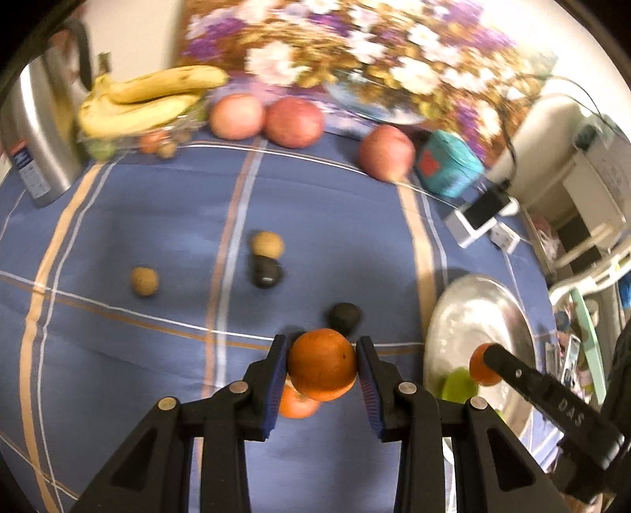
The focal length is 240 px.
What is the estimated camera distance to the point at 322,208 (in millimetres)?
255

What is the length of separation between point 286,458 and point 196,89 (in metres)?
0.39

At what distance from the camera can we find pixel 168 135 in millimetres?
207

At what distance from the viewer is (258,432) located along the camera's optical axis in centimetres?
6.2

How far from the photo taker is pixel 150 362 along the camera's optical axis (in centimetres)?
15.0

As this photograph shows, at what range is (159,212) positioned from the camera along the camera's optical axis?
0.20 m

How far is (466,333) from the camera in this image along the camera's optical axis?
0.25 metres

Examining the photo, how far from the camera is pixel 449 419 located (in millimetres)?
62

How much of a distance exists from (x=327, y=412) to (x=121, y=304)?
0.653 feet

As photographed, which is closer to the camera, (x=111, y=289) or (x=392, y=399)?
(x=392, y=399)

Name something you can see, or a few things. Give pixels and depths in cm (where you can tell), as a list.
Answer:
- teal box (449,163): 28.4 cm
- steel bowl (508,315): 26.1 cm
- steel flask (37,130)
- charger (479,215): 27.3 cm

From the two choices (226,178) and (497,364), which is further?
(226,178)

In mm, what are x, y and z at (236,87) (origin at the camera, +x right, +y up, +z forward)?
(-119, 274, 253)

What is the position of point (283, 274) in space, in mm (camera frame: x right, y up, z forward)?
(-30, 3, 201)

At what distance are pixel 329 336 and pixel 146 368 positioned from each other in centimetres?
15.4

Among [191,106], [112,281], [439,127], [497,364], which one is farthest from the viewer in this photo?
[439,127]

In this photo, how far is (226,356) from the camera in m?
0.17

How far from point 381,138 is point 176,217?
25.5 centimetres
